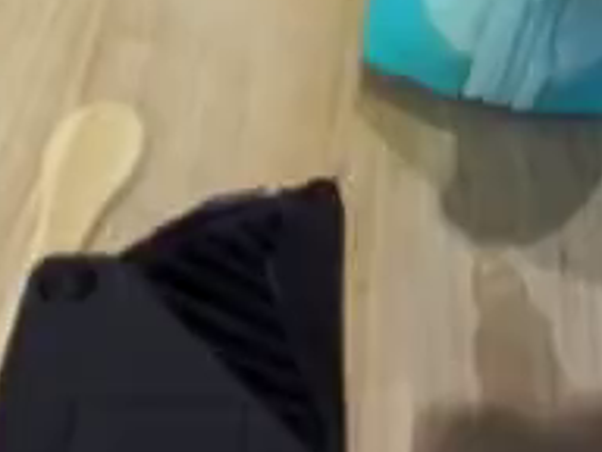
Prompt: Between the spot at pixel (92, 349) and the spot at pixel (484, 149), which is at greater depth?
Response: spot at pixel (484, 149)

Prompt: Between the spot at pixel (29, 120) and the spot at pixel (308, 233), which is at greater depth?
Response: spot at pixel (29, 120)

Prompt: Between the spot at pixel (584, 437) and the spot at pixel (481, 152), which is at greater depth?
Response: spot at pixel (481, 152)

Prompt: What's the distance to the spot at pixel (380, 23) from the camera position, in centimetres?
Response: 29.1

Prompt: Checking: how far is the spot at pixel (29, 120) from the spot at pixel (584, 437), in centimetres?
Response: 16.5

